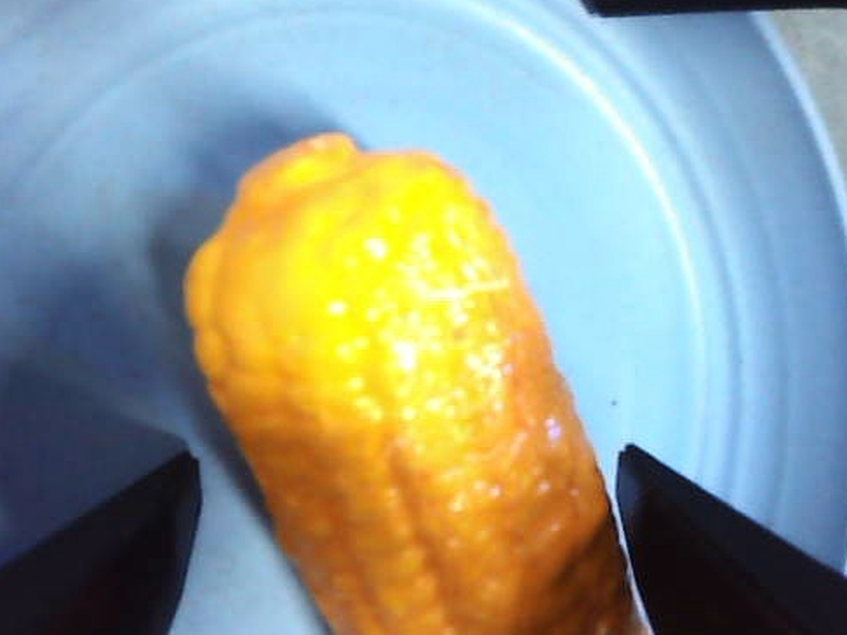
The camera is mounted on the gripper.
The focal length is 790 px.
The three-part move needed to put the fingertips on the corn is 0.1 inches left, 0.7 inches up and 0.8 inches back.
